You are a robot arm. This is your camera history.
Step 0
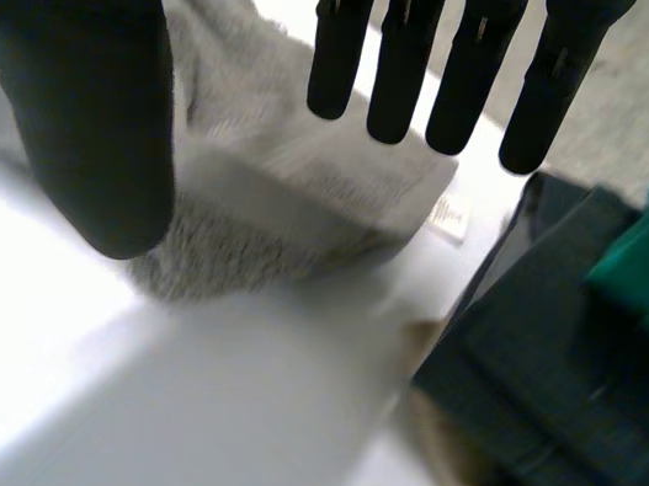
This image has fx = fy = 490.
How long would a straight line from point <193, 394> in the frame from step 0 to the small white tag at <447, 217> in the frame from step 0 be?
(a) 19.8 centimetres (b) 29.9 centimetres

(a) 19.8 centimetres

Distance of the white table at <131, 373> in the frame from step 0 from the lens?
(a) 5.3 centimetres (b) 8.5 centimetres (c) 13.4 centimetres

(c) 13.4 centimetres

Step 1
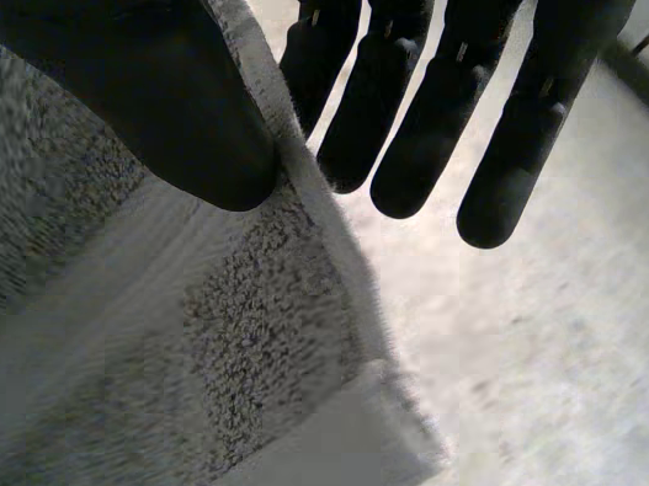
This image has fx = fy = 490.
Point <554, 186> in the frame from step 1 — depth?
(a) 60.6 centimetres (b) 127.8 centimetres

(b) 127.8 centimetres

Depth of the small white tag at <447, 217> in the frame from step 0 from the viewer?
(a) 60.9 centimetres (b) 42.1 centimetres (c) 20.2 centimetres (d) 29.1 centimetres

(d) 29.1 centimetres

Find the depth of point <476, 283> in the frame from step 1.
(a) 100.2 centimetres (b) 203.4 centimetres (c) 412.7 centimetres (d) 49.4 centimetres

(a) 100.2 centimetres

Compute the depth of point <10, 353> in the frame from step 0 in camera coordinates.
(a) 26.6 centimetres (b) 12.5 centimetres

(b) 12.5 centimetres

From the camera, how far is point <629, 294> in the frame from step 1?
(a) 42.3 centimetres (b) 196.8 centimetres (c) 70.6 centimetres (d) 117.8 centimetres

(d) 117.8 centimetres

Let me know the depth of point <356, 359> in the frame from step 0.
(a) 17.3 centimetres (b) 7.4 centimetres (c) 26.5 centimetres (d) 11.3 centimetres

(a) 17.3 centimetres

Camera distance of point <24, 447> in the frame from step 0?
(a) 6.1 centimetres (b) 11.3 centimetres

(b) 11.3 centimetres

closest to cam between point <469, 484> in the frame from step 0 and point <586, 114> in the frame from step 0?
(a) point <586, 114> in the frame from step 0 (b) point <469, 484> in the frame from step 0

(b) point <469, 484> in the frame from step 0

